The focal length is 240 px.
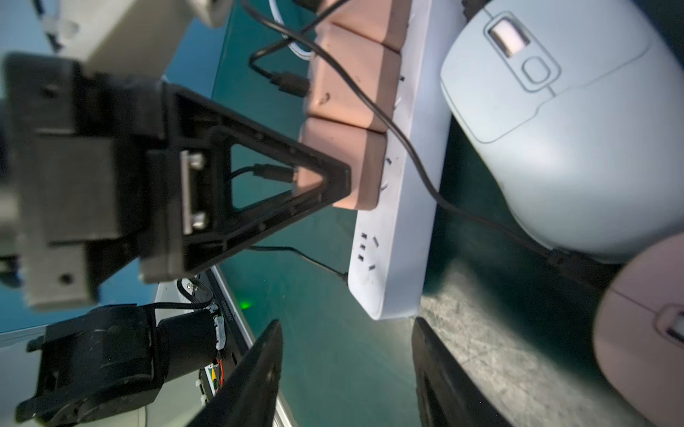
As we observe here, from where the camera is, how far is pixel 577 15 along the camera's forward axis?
0.080 m

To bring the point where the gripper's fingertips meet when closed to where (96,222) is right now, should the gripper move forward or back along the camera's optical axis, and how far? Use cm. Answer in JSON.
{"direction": "back", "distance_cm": 3.1}

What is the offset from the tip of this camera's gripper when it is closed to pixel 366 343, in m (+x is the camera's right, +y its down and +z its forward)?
(0.018, 0.043, 0.077)

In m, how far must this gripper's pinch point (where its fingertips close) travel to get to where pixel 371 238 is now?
0.053

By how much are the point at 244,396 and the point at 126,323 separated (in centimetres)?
26.1

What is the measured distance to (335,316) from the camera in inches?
7.60

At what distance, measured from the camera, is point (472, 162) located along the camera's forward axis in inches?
5.39

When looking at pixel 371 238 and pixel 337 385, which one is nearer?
pixel 371 238

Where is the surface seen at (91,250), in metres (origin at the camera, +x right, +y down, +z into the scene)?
(-0.069, 0.012, 0.066)

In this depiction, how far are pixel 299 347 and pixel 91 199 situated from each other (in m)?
0.199

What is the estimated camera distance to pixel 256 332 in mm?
265

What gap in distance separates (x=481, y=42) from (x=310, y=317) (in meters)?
0.210

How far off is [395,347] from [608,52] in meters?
0.163

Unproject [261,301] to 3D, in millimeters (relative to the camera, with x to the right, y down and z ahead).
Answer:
(-87, 100, 262)

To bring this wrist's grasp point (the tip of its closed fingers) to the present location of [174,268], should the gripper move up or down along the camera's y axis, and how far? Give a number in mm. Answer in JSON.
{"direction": "up", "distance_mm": 30}

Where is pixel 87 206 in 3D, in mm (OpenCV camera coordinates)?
(-66, 1, 62)

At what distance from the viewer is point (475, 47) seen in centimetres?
9.7

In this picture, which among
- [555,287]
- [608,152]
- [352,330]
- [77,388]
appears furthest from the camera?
[77,388]

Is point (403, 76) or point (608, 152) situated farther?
point (403, 76)

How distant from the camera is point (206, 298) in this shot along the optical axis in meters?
0.341

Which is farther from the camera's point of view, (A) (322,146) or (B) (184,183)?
(A) (322,146)

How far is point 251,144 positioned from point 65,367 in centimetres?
26.5

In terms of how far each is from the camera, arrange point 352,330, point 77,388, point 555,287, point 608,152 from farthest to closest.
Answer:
1. point 77,388
2. point 352,330
3. point 555,287
4. point 608,152

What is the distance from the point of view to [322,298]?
0.204 meters

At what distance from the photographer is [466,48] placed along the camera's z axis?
10.0 centimetres

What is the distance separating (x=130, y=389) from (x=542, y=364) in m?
0.332

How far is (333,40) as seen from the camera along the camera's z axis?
0.116 meters
